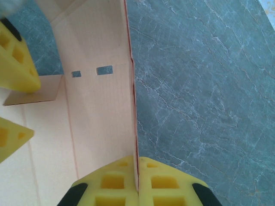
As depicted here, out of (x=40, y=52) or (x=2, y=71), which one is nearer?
(x=2, y=71)

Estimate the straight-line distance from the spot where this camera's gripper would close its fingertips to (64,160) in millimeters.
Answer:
114

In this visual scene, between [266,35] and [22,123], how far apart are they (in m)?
0.442

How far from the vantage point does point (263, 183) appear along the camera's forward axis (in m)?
0.309

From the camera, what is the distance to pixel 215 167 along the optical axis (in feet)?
0.889

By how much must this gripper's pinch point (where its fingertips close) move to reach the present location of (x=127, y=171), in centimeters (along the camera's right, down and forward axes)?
(-0.6, -0.4, -2.0)

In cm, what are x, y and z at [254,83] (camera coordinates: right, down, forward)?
(22.1, -3.6, 31.9)

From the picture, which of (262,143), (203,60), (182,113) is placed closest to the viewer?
(182,113)

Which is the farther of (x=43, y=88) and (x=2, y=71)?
(x=43, y=88)

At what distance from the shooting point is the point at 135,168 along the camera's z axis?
0.245 feet

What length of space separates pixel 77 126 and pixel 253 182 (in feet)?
1.059

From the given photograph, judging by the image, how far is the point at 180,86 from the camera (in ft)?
0.842

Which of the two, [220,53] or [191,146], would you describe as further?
[220,53]

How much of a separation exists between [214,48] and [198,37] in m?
0.035

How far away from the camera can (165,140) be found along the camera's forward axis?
242mm

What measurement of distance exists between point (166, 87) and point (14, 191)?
21.6cm

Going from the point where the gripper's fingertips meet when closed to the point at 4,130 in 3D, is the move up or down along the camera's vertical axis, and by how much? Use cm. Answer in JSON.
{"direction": "up", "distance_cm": 2.0}

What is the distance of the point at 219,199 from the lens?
0.270 m

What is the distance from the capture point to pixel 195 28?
10.85 inches

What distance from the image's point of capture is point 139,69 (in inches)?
9.23

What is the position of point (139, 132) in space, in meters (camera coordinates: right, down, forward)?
(0.000, 0.042, 0.228)

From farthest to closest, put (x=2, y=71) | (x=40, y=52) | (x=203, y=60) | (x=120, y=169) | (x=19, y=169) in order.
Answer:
(x=203, y=60), (x=40, y=52), (x=19, y=169), (x=2, y=71), (x=120, y=169)

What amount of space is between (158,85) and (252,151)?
22.1 centimetres

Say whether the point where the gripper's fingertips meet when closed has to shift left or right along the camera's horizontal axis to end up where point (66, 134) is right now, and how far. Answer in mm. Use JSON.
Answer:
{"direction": "left", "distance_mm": 75}

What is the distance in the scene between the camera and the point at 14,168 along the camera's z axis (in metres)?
0.166

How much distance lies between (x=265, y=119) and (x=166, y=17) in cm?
27.0

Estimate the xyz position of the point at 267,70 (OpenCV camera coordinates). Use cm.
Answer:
(25.8, -6.2, 33.5)
